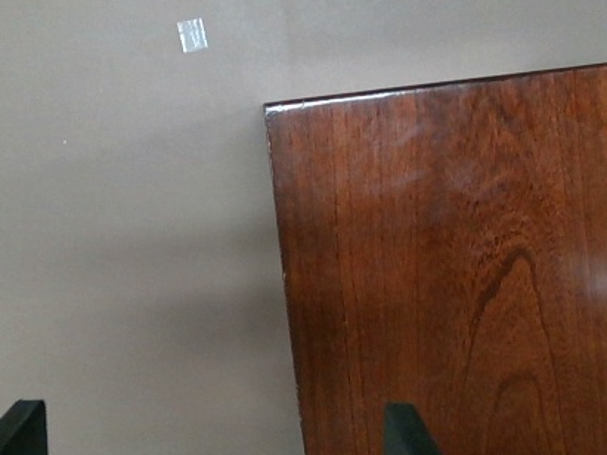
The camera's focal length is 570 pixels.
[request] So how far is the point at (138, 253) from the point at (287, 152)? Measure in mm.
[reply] 280 millimetres
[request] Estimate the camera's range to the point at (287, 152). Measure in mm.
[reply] 365 millimetres
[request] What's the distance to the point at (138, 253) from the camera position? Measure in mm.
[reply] 582 millimetres
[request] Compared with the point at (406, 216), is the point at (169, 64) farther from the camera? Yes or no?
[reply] Yes
